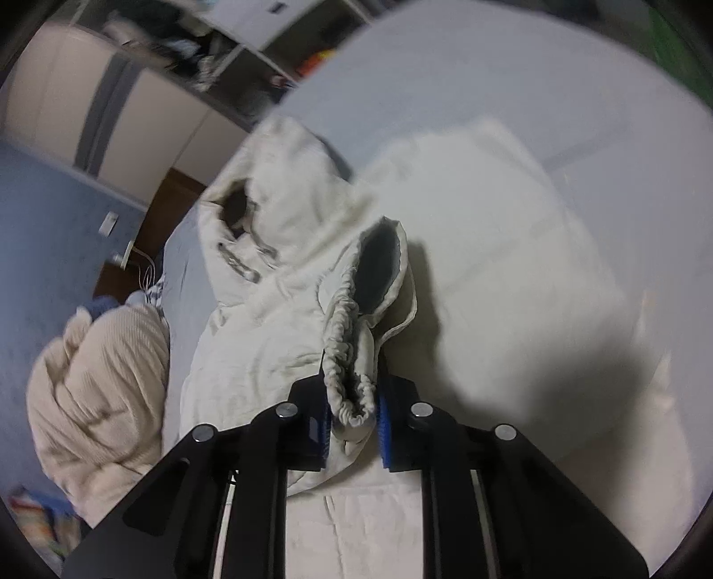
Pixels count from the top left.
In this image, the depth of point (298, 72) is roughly 116.6 cm.
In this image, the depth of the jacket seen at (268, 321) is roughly 28.2 cm.
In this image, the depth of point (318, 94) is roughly 53.5 cm.
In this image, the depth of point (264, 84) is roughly 126.9 cm.
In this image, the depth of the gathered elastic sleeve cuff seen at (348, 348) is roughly 10.6 cm.
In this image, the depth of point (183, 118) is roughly 101.9 cm.
